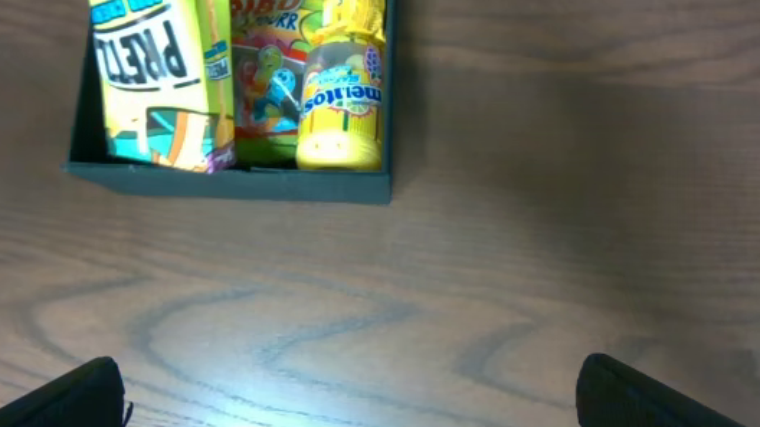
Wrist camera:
Input: How far does the packet at x=160, y=3 sit to either side of the jaws? No need to be exact.
Output: Left: 10 cm.
Input: Say whether I should move up or down, in my camera's view, to point at the packet at x=160, y=3.
Output: Up.
Input: Please estimate how far the packet at x=160, y=3 lies ahead of the gripper tips along its pointing axis. No need to be exact.
Output: 21 cm.
